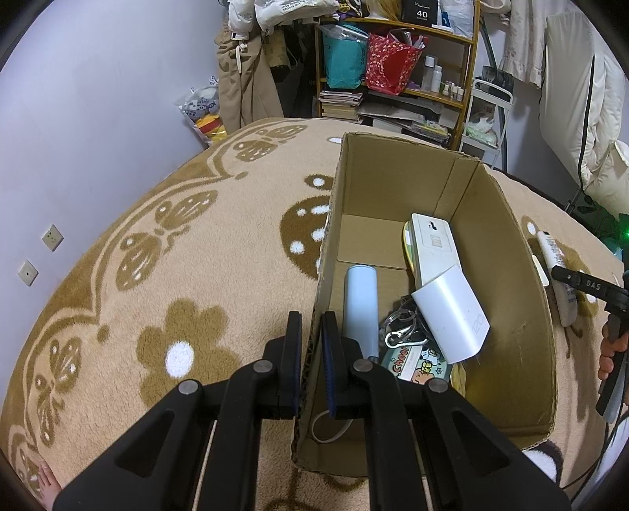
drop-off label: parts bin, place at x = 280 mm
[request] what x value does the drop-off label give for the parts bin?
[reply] The label gives x = 280 mm.
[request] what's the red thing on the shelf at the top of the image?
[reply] a red patterned bag
[request] Can you measure the pale blue cylinder at pixel <360, 303> to the cardboard box at pixel <510, 315>?
[reply] 12.2 centimeters.
[request] Where along the depth axis is the cardboard box at pixel <510, 315>, counting from the camera?
[reply] 12.8 centimeters.
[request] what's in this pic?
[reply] A wrist-camera view of black gripper fingers over an open box of small items, sitting on a tan flower-patterned blanket in a cluttered room.
[request] Measure point <411, 343> to point <394, 393>, straight line.
[reply] 11.7 centimeters.
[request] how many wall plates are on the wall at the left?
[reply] There are two on the left wall.
